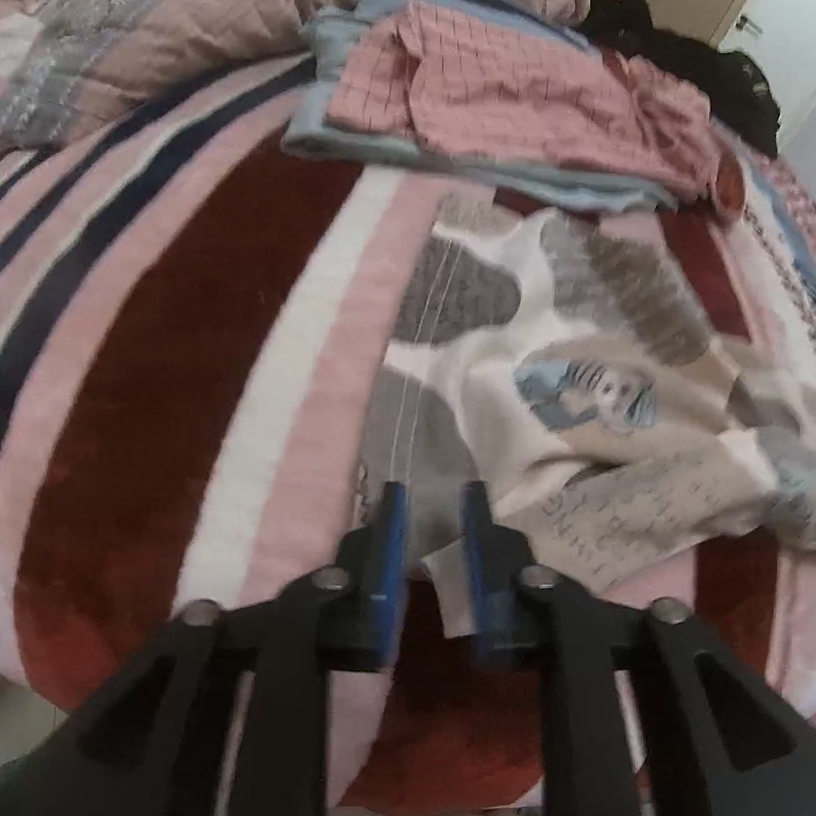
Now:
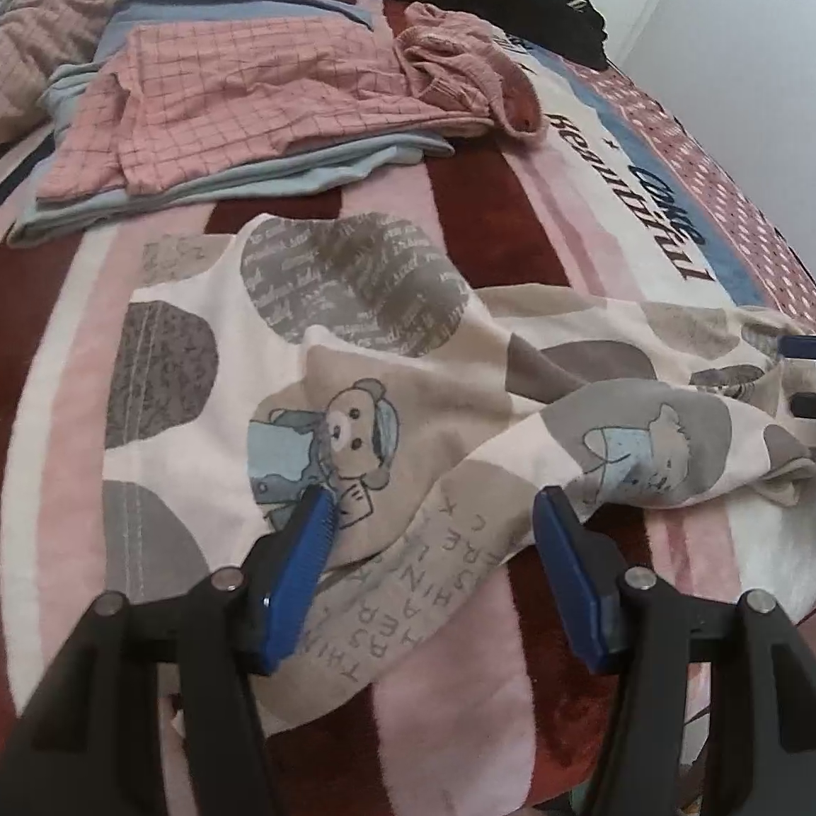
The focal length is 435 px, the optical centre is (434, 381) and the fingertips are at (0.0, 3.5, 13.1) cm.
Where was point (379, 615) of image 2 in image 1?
[626, 528]
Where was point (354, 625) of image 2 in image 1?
[603, 529]
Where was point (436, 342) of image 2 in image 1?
[681, 360]
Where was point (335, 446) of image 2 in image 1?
[599, 401]
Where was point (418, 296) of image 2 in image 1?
[678, 321]
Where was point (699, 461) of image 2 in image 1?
out of view
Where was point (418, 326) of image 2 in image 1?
[670, 344]
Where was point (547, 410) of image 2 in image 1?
[758, 434]
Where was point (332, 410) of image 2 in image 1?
[607, 375]
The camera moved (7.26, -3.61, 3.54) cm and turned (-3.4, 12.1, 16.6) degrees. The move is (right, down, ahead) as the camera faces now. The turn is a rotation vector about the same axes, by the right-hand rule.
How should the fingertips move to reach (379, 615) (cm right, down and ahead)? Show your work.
Same point in image 1: (626, 528)
Lens distortion: too large to triangulate
Depth by eye ≈ 12.1 cm
Right of the camera ≈ -1.7 cm
Down from the camera ≈ 7.3 cm
From the fingertips = (right, down, depth) - fingertips = (-1.7, 7.3, 12.1) - (0.0, 3.5, 13.1) = (-1.7, 3.8, -1.0) cm
Between the fingers? no
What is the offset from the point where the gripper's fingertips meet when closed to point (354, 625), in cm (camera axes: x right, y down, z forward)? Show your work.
Same point in image 1: (603, 529)
Lens distortion: too large to triangulate
Depth by eye ≈ 11.8 cm
Right of the camera ≈ -2.5 cm
Down from the camera ≈ 7.6 cm
From the fingertips = (right, down, depth) - fingertips = (-2.5, 7.6, 11.8) - (0.0, 3.5, 13.1) = (-2.5, 4.1, -1.3) cm
Between the fingers? no
